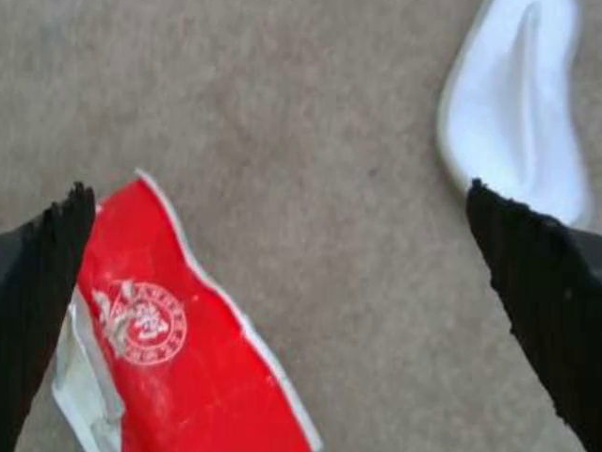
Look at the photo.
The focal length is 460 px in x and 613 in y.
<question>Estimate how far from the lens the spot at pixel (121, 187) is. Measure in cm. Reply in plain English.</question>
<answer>I'd say 29.5 cm.</answer>
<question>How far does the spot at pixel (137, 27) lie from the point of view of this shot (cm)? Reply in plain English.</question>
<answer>37.1 cm from the camera.</answer>
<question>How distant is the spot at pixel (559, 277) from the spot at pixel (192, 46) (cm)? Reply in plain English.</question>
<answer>33.0 cm</answer>
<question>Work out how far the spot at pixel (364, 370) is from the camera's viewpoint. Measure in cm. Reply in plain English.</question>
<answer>It's 27.2 cm away.</answer>
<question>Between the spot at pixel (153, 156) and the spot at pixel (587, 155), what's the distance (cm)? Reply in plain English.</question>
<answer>I get 34.7 cm.</answer>
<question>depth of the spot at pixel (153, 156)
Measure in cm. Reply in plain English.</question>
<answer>I'd say 31.3 cm.</answer>
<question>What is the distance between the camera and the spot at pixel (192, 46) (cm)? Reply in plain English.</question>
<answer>Around 37.3 cm.</answer>
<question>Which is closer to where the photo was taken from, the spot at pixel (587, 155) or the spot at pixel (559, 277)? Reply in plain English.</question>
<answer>It looks like the spot at pixel (559, 277) is nearer.</answer>
